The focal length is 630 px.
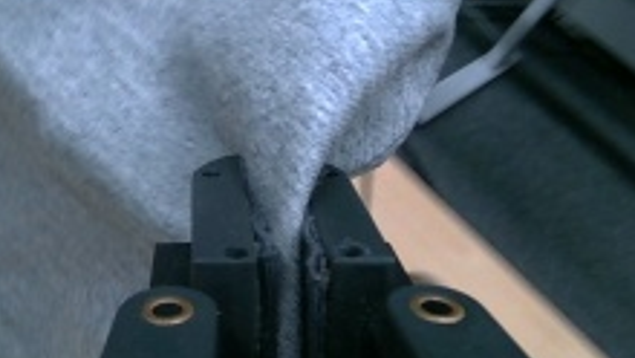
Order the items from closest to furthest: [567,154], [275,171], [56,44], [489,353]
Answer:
[489,353], [275,171], [56,44], [567,154]

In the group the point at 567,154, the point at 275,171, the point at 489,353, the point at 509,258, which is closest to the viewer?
the point at 489,353

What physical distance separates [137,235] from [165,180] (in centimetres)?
1.2

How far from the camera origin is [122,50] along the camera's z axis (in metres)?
0.13

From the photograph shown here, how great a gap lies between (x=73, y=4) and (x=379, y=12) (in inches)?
2.90

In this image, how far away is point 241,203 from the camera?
88 millimetres

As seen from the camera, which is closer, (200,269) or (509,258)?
(200,269)

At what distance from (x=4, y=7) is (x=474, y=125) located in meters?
1.60

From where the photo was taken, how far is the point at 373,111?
10.7 cm

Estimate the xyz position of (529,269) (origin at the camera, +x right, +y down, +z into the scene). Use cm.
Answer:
(44.7, 19.5, 145.0)

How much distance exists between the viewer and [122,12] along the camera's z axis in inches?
5.18

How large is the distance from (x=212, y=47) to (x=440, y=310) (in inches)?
2.55

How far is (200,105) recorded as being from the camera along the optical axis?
11.3 cm

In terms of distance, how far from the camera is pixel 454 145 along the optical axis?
5.206 ft

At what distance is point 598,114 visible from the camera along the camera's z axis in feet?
6.24

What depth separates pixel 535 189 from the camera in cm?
160.9

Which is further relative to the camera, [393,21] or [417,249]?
[417,249]

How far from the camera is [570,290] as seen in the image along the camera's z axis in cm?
146.4

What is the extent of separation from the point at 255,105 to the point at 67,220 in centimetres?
6.0

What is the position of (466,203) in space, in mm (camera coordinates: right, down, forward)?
(325, 54, 1486)

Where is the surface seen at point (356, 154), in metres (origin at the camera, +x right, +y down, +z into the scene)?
(0.006, -0.004, 0.107)

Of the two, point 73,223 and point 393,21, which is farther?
point 73,223

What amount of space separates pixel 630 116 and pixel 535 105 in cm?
33.7
